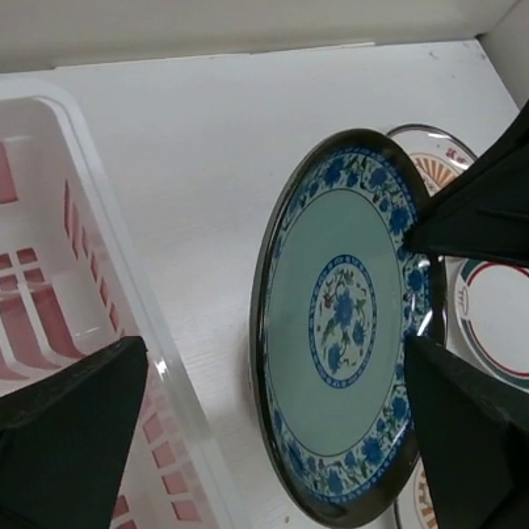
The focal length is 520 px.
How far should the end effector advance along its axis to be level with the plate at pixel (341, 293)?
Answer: 4.8 centimeters
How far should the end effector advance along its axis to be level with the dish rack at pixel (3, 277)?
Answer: 19.0 centimeters
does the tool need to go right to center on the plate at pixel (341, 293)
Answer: yes
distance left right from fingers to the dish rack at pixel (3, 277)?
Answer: left by 22.9 centimeters
